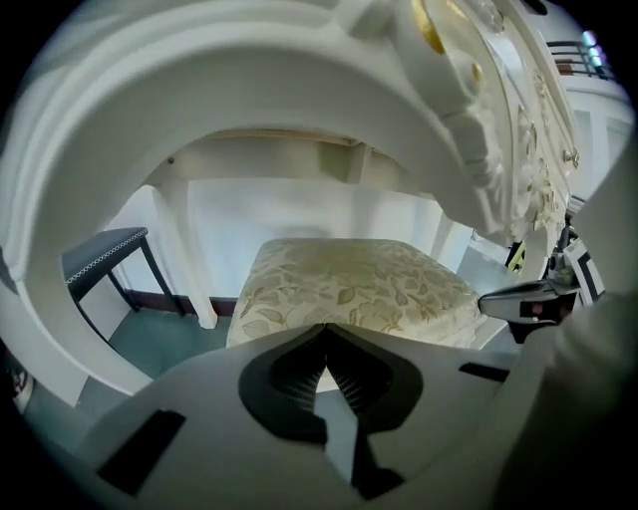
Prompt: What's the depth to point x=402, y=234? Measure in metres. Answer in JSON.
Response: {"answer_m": 0.570}

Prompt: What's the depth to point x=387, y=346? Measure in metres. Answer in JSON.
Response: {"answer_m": 0.075}

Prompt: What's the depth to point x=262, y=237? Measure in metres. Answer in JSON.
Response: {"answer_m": 0.456}

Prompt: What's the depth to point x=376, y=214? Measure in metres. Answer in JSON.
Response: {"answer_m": 0.504}

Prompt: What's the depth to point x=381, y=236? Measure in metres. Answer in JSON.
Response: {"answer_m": 0.554}

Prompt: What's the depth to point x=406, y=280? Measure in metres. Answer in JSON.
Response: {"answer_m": 0.170}

